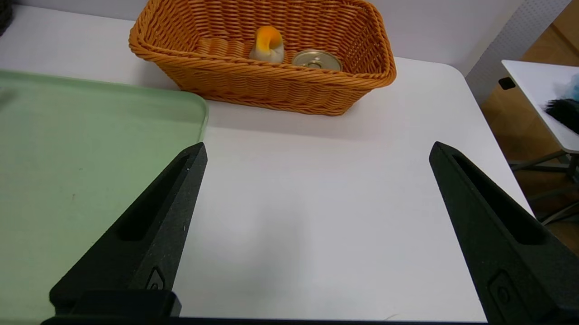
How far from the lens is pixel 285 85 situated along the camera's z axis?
340 mm

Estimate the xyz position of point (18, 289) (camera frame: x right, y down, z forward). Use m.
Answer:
(-0.215, 0.097, 0.231)

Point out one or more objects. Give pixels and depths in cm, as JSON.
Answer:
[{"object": "can", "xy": [317, 59], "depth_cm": 39.3}, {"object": "bun", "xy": [268, 44], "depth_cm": 38.8}]

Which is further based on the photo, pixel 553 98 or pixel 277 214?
pixel 553 98

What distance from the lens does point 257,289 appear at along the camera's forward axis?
256 mm

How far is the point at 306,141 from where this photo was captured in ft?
1.219

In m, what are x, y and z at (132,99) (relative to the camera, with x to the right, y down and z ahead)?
(-0.201, -0.085, 0.370)

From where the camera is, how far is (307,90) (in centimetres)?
34.6

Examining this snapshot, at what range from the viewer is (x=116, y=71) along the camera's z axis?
0.400 metres

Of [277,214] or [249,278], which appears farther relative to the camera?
[277,214]

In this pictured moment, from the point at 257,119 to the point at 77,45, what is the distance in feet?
0.958

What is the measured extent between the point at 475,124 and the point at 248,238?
1.239ft

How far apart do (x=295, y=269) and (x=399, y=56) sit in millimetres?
425

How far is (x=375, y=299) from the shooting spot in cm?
26.4

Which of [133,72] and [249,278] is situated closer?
[249,278]

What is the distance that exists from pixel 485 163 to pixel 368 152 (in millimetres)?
164

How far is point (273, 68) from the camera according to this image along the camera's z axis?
0.307m

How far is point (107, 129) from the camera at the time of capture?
0.337 m
